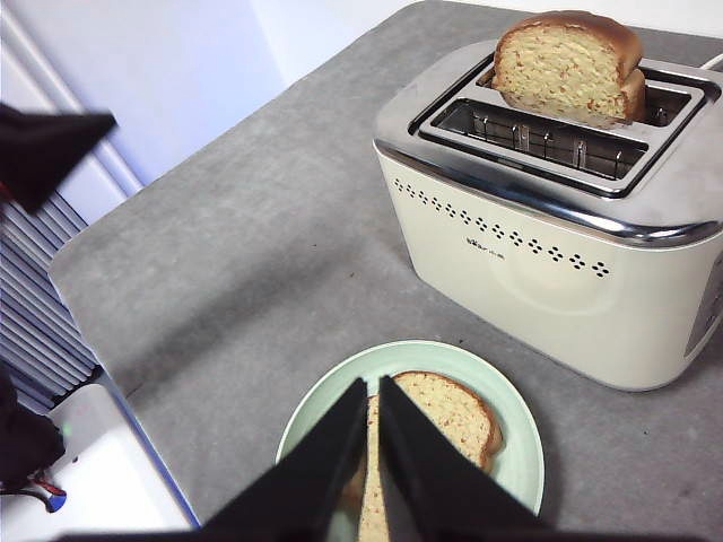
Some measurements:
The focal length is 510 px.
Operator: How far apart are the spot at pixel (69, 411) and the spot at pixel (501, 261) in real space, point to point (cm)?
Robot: approx 47.3 cm
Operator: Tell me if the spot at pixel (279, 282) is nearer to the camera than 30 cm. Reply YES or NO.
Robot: NO
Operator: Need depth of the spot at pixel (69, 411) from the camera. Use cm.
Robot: Approximately 53.7 cm.
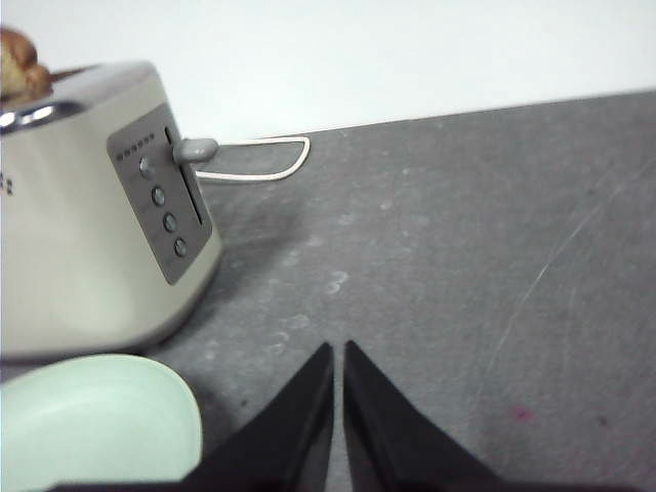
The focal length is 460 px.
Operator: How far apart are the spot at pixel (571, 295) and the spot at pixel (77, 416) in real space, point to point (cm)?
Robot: approx 33.4 cm
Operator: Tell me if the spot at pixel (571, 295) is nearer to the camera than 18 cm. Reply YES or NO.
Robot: NO
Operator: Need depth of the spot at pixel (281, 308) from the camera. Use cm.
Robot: Approximately 36.1 cm.
